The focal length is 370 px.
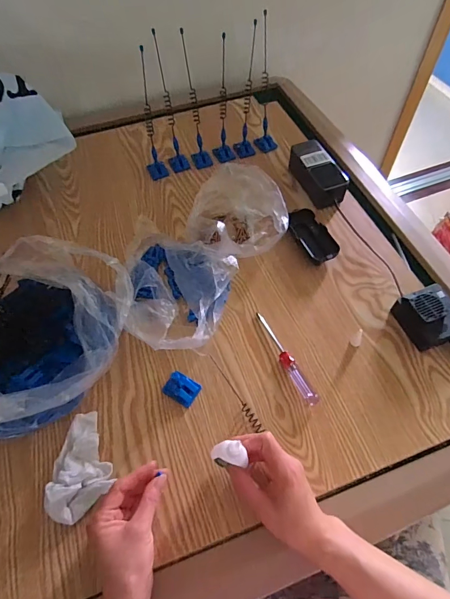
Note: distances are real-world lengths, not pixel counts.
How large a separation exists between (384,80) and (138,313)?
4.052 feet

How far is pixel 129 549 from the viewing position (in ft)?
1.17

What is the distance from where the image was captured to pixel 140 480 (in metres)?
0.40

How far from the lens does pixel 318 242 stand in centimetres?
61.0

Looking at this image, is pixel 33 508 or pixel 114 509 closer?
pixel 114 509

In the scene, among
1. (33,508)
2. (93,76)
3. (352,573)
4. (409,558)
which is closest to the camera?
(352,573)

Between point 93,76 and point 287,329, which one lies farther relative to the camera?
point 93,76

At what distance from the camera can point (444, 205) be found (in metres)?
2.00

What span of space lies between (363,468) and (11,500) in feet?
1.39

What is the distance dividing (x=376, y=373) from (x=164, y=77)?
23.10 inches

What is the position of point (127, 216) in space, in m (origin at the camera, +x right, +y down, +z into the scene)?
(-0.180, -0.154, 0.683)

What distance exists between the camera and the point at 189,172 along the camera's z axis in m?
0.74

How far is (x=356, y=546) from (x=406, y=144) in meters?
2.56

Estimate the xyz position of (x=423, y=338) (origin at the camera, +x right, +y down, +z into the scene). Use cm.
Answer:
(27.8, 5.4, 51.7)

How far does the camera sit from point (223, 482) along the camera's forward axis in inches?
17.20

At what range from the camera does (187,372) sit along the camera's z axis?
1.686ft

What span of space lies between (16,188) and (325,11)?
109.4cm

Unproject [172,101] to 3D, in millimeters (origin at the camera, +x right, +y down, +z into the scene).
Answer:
(-94, -352, 657)

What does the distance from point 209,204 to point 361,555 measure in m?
0.54

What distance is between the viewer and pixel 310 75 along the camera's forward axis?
50.99 inches

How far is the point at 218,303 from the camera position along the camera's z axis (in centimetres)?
54.3

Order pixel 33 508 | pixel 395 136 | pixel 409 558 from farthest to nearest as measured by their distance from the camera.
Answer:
1. pixel 395 136
2. pixel 409 558
3. pixel 33 508

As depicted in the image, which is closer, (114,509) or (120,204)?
(114,509)
